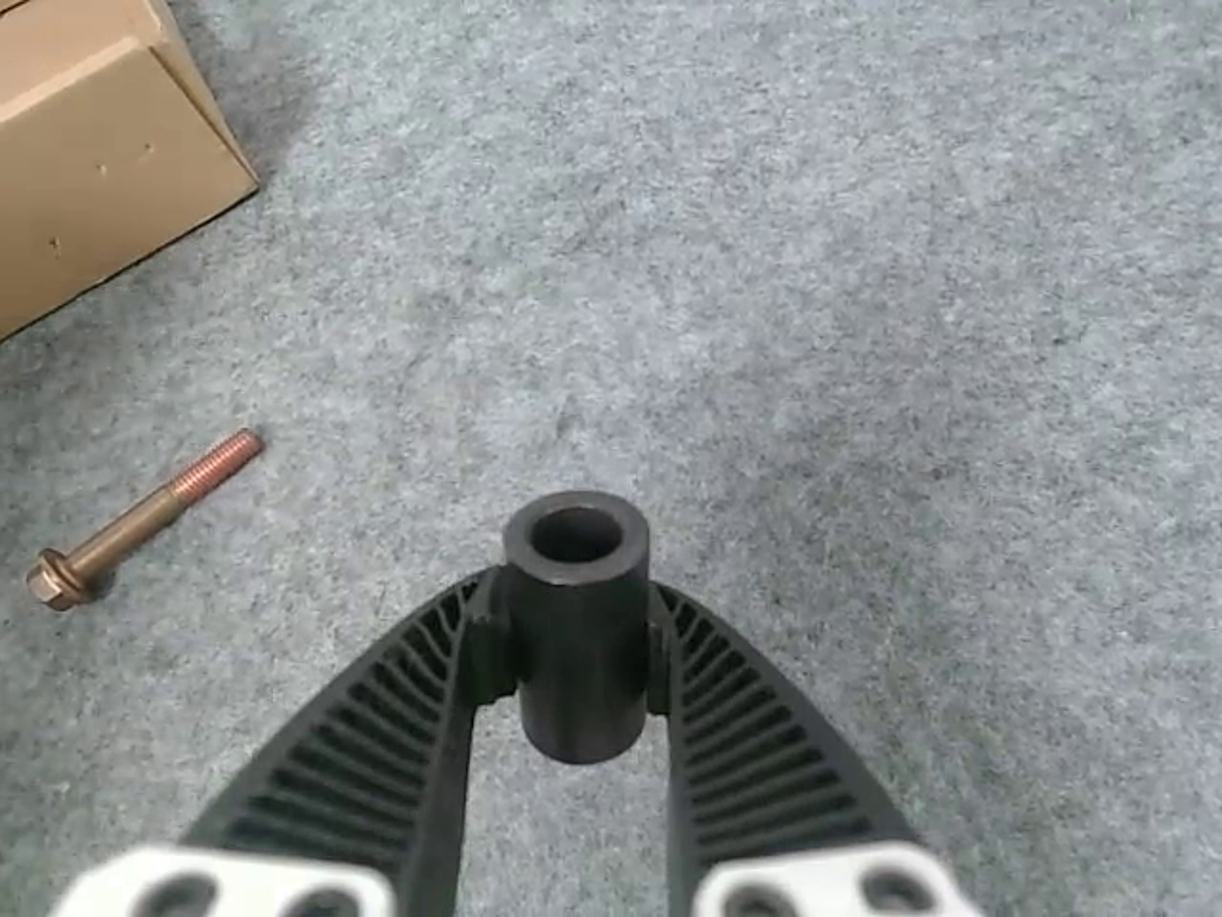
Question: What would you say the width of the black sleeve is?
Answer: roughly 2 centimetres

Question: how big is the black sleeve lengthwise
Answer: Approximately 4 centimetres.

